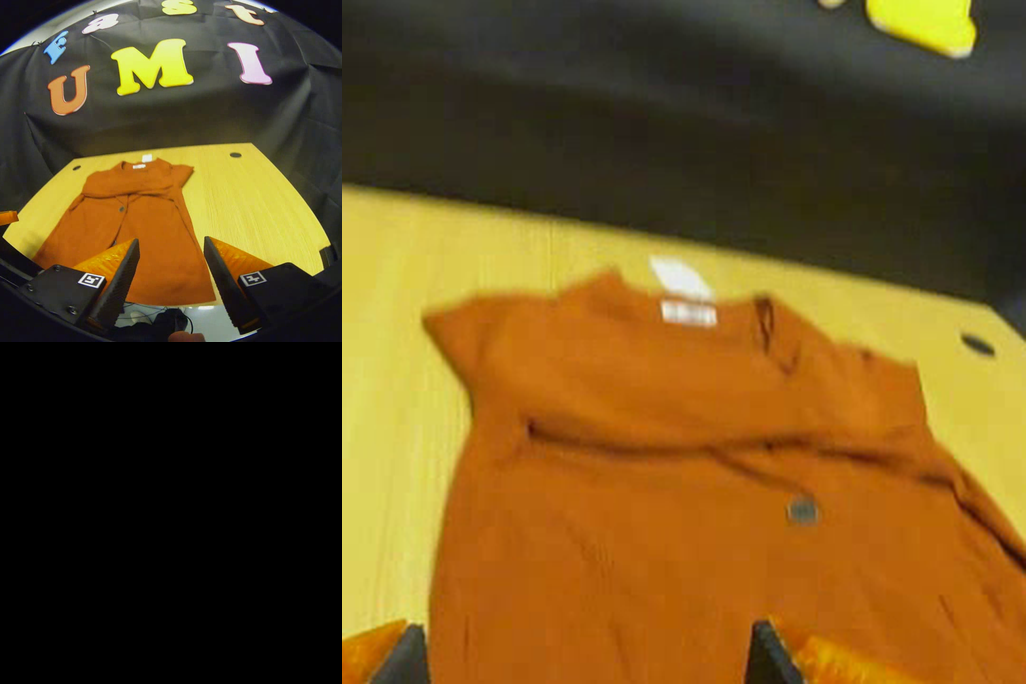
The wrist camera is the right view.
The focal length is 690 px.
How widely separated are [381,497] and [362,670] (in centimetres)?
23.6

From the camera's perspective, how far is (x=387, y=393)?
0.398 m

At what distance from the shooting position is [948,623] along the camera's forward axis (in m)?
0.355

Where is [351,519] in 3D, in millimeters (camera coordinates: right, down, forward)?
(-166, 102, 303)

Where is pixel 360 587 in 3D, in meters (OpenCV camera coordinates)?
(-0.147, 0.130, 0.269)

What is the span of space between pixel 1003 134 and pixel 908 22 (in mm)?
221

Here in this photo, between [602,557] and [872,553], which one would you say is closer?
[602,557]

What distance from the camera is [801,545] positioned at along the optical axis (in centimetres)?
38.3

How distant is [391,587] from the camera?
27.7 centimetres

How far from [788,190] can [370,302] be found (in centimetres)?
50.9

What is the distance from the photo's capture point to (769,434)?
1.491 ft

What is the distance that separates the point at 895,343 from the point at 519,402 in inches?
18.83

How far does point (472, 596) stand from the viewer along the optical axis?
0.934ft

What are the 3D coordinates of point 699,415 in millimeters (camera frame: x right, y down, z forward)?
(11, 55, 450)

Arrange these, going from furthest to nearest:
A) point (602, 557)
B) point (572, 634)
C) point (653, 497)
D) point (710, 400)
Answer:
point (710, 400), point (653, 497), point (602, 557), point (572, 634)

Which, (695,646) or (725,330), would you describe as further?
(725,330)

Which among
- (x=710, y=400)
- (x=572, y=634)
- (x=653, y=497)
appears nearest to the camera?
(x=572, y=634)

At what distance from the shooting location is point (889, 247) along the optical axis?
34.24 inches

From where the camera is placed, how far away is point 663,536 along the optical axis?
35.7 centimetres

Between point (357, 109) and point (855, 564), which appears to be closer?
point (855, 564)

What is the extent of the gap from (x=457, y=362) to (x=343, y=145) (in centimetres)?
39.4

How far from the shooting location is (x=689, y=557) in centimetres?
35.0

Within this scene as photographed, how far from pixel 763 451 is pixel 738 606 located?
0.144 meters
